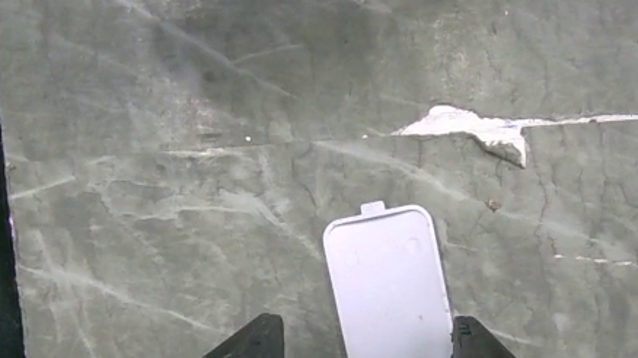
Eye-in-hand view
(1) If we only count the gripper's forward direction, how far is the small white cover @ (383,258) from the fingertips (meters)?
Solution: Estimated 0.021 meters.
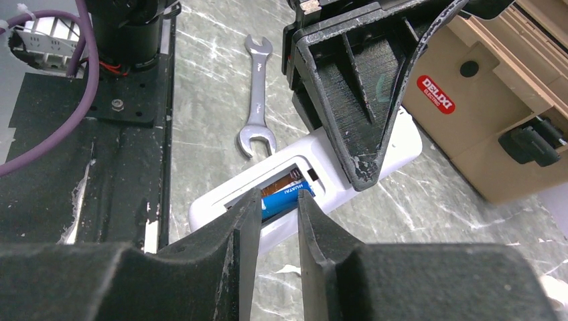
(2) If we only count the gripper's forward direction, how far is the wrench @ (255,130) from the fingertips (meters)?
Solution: Estimated 0.175 meters.
